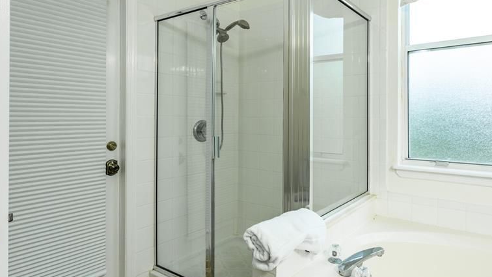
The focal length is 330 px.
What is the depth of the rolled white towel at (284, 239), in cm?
123.4
